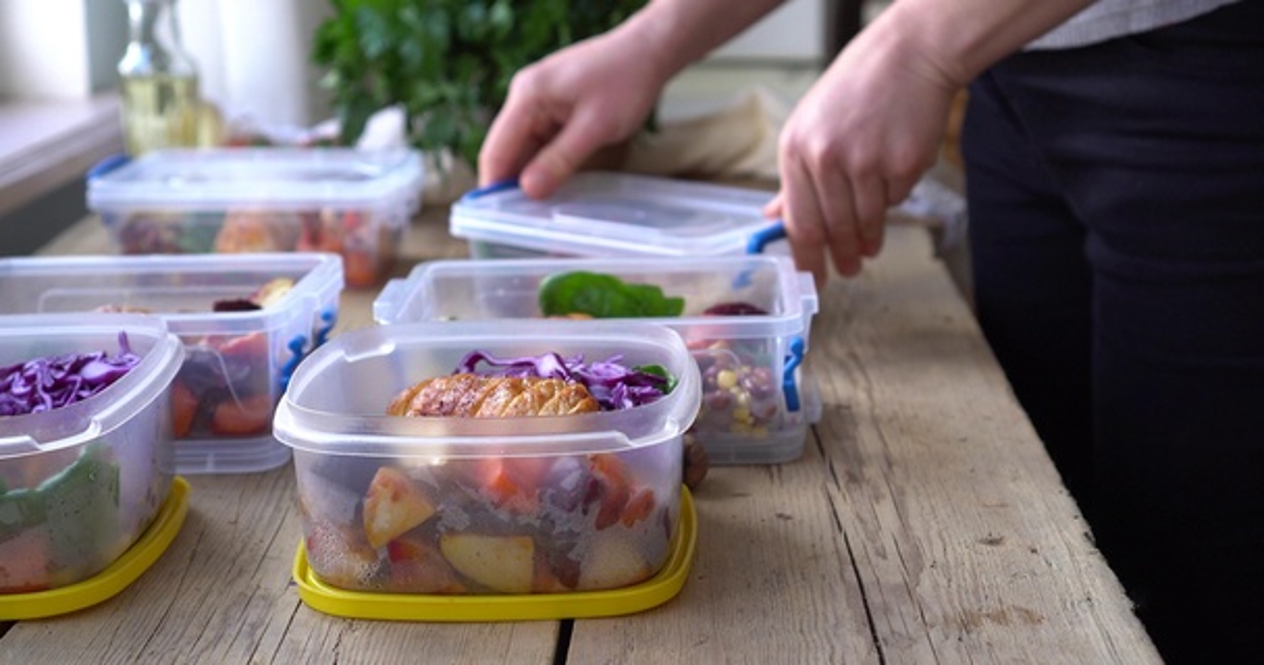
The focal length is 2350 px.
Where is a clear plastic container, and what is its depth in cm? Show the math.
Pixel: (720, 343)
Opposite edges: (391, 281), (815, 389)
Size in pixels = sqrt((815 - 391)**2 + (389 - 281)**2) = 438 px
Physical size ~ 20.5 cm
Distance = focal length * physical size / size in pixels = 2350 * 20.5 / 438 = 110.0 cm
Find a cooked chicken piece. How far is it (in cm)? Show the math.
Pixel: (493, 397)
Opposite edges: (391, 402), (595, 400)
Size in pixels = sqrt((595 - 391)**2 + (402 - 400)**2) = 204 px
Physical size ~ 8.2 cm
Distance = focal length * physical size / size in pixels = 2350 * 8.2 / 204 = 94.5 cm
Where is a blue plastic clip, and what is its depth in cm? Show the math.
Pixel: (791, 373)
Opposite edges: (788, 410), (795, 337)
Size in pixels = sqrt((795 - 788)**2 + (410 - 337)**2) = 73 px
Physical size ~ 3.4 cm
Distance = focal length * physical size / size in pixels = 2350 * 3.4 / 73 = 109.5 cm
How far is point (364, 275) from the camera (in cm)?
138.2
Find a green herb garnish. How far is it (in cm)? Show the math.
Pixel: (603, 298)
Opposite edges: (541, 291), (682, 304)
Size in pixels = sqrt((682 - 541)**2 + (304 - 291)**2) = 142 px
Physical size ~ 7.0 cm
Distance = focal length * physical size / size in pixels = 2350 * 7.0 / 142 = 115.8 cm
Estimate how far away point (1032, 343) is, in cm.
139.4
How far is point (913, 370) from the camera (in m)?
1.221
